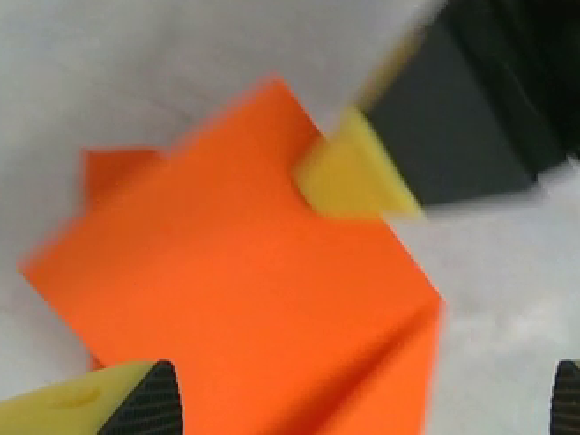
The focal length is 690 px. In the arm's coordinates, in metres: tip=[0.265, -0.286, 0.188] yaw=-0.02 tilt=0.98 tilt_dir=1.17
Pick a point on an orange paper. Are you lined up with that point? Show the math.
Orange paper: pixel (295, 317)
Going straight down, the gripper lands at: (109, 428)
Error right in the picture ≈ 0.042 m
Error up in the picture ≈ 0.032 m
Picture right, in the arm's axes = (cos(yaw), sin(yaw)) = (cos(-0.02), sin(-0.02)) = (1.000, -0.020)
Picture up, in the arm's axes = (-sin(yaw), cos(yaw)) = (0.020, 1.000)
Move = error right × picture right + error up × picture up = 0.042 × (1.000, -0.020) + 0.032 × (0.020, 1.000) = (0.043, 0.031) m
New position = tip + move = (0.265, -0.286) + (0.043, 0.031) = (0.308, -0.255) m
Distance to move = √(0.043² + 0.031²) = 0.053 m
Lined up (within 0.02 m)? 0.053 ≥ 0.02, so no
